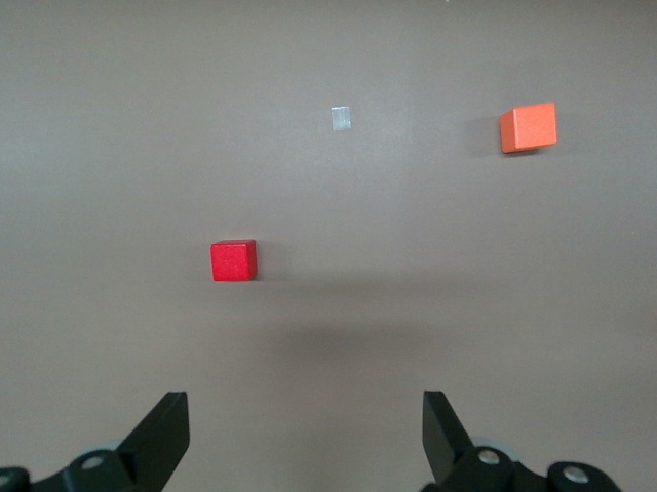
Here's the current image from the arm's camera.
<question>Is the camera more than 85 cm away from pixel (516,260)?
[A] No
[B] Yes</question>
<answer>[A]</answer>
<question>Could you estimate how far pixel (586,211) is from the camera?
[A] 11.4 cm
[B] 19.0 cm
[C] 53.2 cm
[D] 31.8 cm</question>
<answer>[C]</answer>
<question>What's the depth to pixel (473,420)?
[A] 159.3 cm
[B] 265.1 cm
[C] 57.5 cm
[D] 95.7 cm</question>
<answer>[C]</answer>
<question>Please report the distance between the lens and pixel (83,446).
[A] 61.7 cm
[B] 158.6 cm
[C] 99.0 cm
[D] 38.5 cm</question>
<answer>[A]</answer>
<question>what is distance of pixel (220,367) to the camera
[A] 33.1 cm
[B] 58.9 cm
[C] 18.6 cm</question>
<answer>[B]</answer>
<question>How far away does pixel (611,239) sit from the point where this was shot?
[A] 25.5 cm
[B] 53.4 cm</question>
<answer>[B]</answer>
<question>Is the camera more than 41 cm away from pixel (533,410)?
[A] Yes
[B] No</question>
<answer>[A]</answer>
